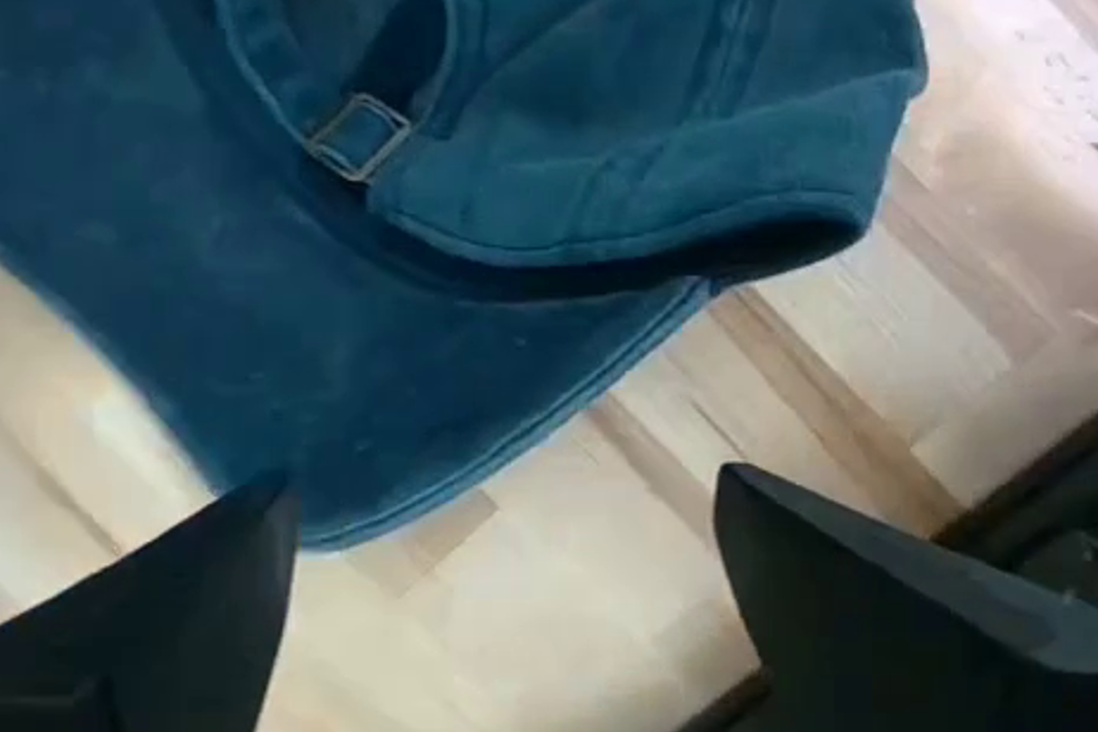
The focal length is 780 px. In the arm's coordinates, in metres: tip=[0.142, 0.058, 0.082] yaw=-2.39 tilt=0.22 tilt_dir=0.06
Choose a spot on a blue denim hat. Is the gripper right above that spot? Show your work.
Blue denim hat: pixel (376, 179)
Going straight down, the gripper lands at: (546, 411)
Error right in the picture ≈ -0.042 m
Error up in the picture ≈ 0.047 m
Picture right, in the arm's axes = (cos(yaw), sin(yaw)) = (cos(-2.39), sin(-2.39)) = (-0.731, -0.683)
Picture up, in the arm's axes = (-sin(yaw), cos(yaw)) = (0.683, -0.731)
Move = error right × picture right + error up × picture up = -0.042 × (-0.731, -0.683) + 0.047 × (0.683, -0.731) = (0.063, -0.006) m
New position = tip + move = (0.142, 0.058) + (0.063, -0.006) = (0.205, 0.052) m
Distance to move = √(0.063² + (-0.006)²) = 0.063 m
Lined up (within 0.02 m)? 0.063 ≥ 0.02, so no
